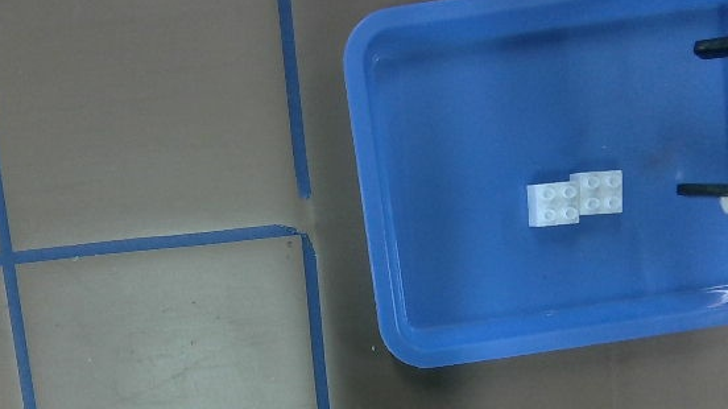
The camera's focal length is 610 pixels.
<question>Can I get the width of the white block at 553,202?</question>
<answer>0.036 meters</answer>
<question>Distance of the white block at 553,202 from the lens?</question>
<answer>0.463 meters</answer>
